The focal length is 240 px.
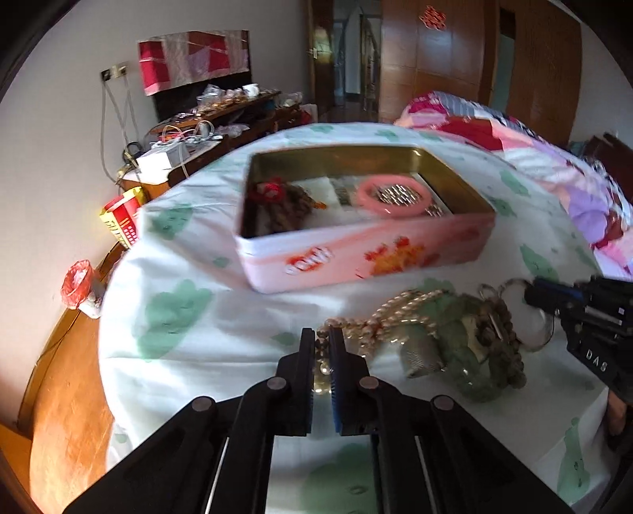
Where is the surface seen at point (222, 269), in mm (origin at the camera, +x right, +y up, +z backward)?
(-72, 3, -174)

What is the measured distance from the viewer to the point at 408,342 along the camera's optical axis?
0.119m

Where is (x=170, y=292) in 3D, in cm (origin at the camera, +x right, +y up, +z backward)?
(-10.5, -1.4, -15.0)

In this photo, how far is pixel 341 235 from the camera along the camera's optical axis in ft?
0.460

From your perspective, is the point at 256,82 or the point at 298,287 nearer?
the point at 298,287

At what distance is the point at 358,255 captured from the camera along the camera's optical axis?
154 mm

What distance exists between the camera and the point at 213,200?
23.7 cm

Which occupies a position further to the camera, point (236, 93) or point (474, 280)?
point (236, 93)

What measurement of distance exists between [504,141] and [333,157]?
742 mm

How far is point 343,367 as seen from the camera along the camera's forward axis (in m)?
0.087

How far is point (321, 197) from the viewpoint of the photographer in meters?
0.244

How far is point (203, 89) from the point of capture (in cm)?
107.4

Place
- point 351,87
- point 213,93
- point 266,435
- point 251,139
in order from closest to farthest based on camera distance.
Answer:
point 266,435 < point 213,93 < point 251,139 < point 351,87

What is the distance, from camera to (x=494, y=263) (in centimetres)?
17.9

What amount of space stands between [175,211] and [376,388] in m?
0.250

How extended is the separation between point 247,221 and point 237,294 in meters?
0.053

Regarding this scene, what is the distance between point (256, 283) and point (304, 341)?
6.9 cm

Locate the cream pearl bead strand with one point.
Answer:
(400,316)
